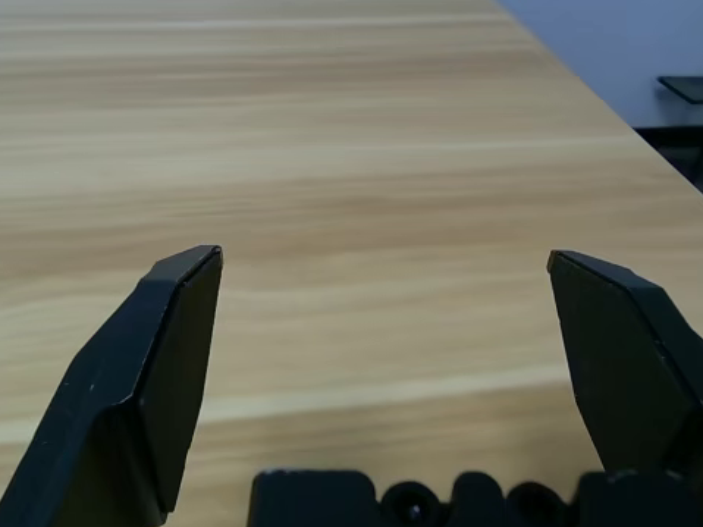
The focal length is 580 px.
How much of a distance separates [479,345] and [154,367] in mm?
168

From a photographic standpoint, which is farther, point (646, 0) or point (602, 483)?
point (646, 0)

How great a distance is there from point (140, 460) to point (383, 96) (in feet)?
1.061

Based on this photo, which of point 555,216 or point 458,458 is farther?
point 555,216

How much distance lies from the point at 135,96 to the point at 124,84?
2.1cm

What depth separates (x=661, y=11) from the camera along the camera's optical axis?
1376mm

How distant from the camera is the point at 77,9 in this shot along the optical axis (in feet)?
1.520

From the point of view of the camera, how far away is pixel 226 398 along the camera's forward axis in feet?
0.681

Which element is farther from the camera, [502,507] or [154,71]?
[154,71]

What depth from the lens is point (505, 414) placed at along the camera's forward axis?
21.1 centimetres

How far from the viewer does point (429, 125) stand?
35.0cm

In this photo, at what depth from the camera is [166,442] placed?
0.300 ft

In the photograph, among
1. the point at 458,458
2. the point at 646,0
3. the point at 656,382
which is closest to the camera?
the point at 656,382

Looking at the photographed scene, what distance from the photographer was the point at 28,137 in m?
0.325

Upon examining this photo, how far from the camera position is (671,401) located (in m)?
0.086

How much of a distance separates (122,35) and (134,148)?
0.169m

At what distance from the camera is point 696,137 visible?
66.64 inches

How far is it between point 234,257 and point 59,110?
7.20 inches

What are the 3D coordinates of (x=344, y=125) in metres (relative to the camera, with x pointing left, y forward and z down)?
(0.004, 0.345, -0.083)

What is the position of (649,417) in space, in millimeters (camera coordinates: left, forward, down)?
(-46, 91, 24)

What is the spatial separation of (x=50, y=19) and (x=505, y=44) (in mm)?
361

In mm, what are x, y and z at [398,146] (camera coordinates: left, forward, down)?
(-27, 332, -68)

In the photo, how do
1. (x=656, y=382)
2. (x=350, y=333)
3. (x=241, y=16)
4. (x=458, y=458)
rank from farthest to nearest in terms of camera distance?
(x=241, y=16), (x=350, y=333), (x=458, y=458), (x=656, y=382)
